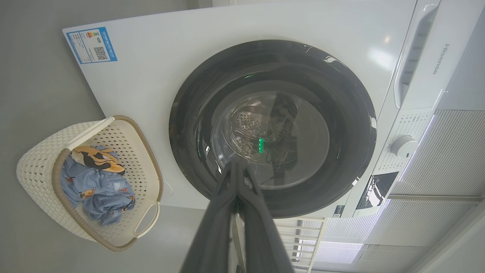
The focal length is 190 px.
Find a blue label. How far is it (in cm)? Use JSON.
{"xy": [89, 41], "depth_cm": 37.9}
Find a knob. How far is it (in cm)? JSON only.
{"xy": [404, 145], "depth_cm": 42.4}
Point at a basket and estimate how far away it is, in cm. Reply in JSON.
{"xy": [115, 133], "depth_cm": 47.1}
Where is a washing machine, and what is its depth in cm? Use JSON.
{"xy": [293, 86], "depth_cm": 38.2}
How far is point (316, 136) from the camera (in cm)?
46.5
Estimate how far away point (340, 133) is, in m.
0.425
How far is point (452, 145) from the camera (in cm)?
132.8
